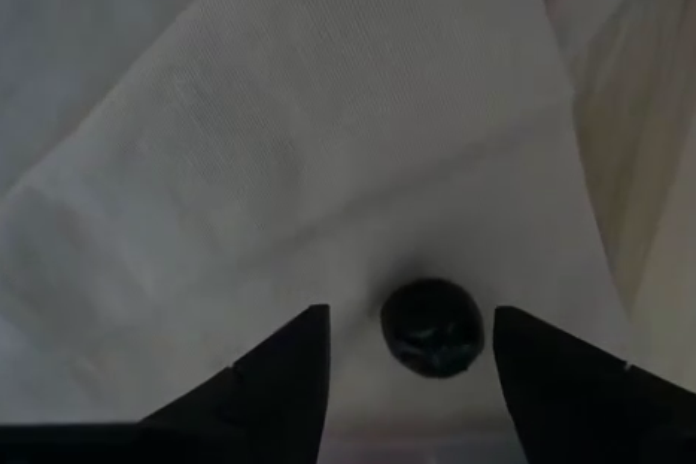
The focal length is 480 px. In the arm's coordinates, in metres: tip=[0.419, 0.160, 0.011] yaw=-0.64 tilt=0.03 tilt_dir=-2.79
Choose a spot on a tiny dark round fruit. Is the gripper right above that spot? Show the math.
Tiny dark round fruit: pixel (432, 328)
Going straight down, the gripper lands at: (414, 330)
Gap right in the picture ~ 0.004 m
Gap up in the picture ~ 0.000 m
Picture right, in the arm's axes = (cos(yaw), sin(yaw)) = (cos(-0.64), sin(-0.64)) = (0.802, -0.597)
Picture up, in the arm's axes = (-sin(yaw), cos(yaw)) = (0.597, 0.802)
Move = gap right * picture right + gap up * picture up = 0.004 * (0.802, -0.597) + 0.000 * (0.597, 0.802) = (0.003, -0.002) m
Target = tip + move = (0.419, 0.160) + (0.003, -0.002) = (0.422, 0.158) m
Length of the move = sqrt(0.003**2 + (-0.002)**2) = 0.004 m
Lined up (within 0.02 m)? 0.004 < 0.02, so yes
